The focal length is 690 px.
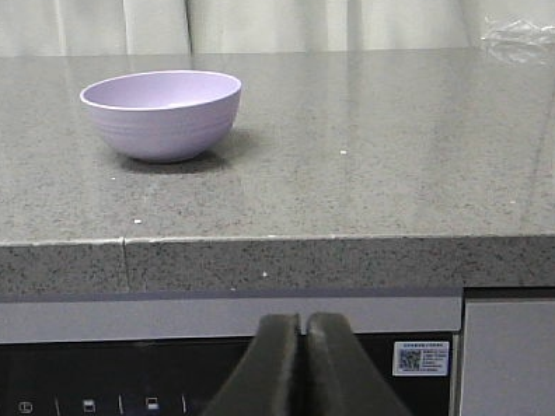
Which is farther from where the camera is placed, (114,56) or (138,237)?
(114,56)

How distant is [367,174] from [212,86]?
178mm

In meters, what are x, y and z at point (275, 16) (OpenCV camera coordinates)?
(-0.003, -0.284, 1.031)

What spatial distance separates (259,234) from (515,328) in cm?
19.1

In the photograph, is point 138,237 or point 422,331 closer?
point 138,237

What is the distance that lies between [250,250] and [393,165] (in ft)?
0.548

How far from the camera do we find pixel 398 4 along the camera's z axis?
1.018 meters

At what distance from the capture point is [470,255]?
448mm

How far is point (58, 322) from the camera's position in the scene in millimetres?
500

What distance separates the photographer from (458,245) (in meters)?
0.445

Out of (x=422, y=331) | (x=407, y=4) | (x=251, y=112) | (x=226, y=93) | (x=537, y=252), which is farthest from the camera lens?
(x=407, y=4)

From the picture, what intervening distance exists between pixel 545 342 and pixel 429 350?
0.080m

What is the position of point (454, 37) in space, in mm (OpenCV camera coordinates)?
(263, -254, 1026)

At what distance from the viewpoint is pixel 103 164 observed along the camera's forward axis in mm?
593

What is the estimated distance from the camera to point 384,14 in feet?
3.371

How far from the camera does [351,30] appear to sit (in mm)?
1038

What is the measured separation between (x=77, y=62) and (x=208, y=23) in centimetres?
19.7

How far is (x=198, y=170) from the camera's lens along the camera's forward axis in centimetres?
57.3

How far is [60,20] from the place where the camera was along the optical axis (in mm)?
1043

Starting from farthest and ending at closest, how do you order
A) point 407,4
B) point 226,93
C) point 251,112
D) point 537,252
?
point 407,4
point 251,112
point 226,93
point 537,252

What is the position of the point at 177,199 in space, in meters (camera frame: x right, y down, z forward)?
(-0.073, -0.006, 0.515)

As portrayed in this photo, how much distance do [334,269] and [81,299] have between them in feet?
0.572
